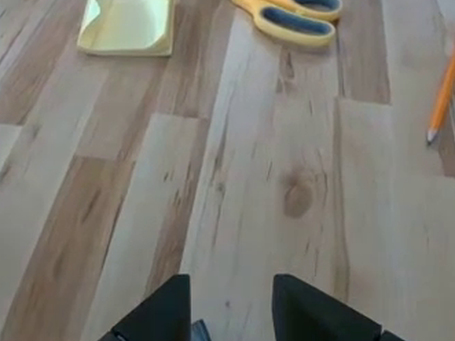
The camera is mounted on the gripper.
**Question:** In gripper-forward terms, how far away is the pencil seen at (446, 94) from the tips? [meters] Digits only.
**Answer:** 0.266

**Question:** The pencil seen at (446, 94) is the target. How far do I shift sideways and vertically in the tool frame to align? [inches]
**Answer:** right: 7.2 / up: 1.2

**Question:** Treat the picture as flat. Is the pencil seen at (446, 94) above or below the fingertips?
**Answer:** above

